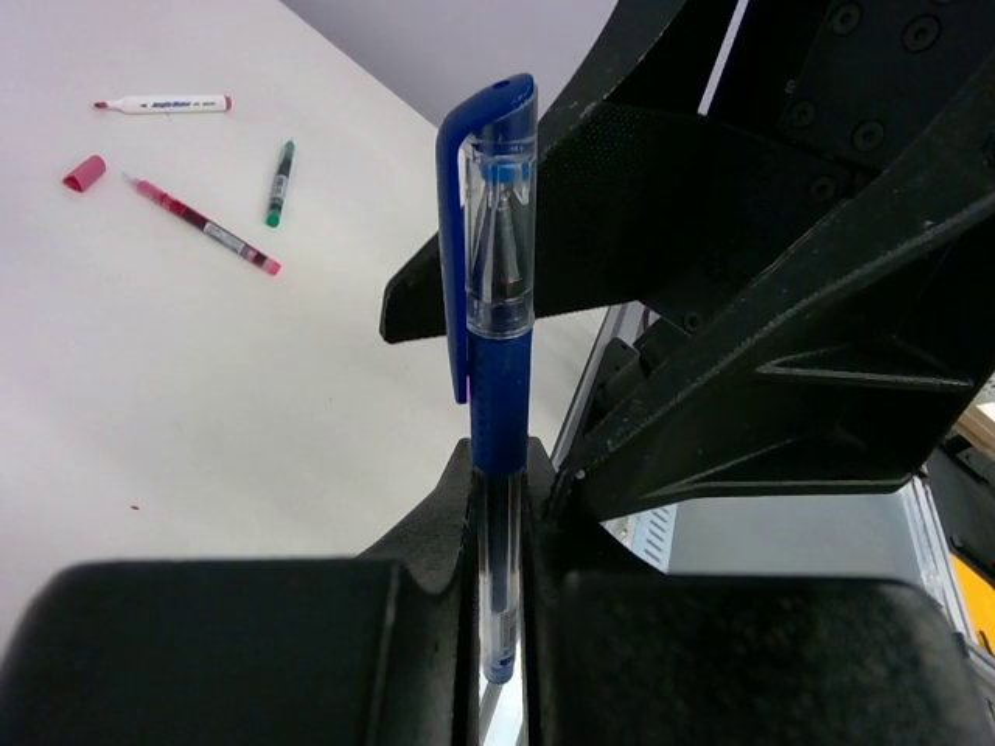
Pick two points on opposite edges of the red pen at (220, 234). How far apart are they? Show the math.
True size ≈ 12.6 cm
Opposite edges: (125, 174), (279, 271)
Size in pixels = sqrt((279 - 125)^2 + (271 - 174)^2) = 182 px
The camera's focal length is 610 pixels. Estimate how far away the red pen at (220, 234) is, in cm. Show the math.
Distance = focal length * true size / size in pixels = 610 * 12.6 / 182 = 42.2 cm
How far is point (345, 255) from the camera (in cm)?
51.4
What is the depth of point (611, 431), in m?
0.086
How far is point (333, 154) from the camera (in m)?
0.586
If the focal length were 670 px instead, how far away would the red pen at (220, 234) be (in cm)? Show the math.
Distance = focal length * true size / size in pixels = 670 * 12.6 / 182 = 46.4 cm
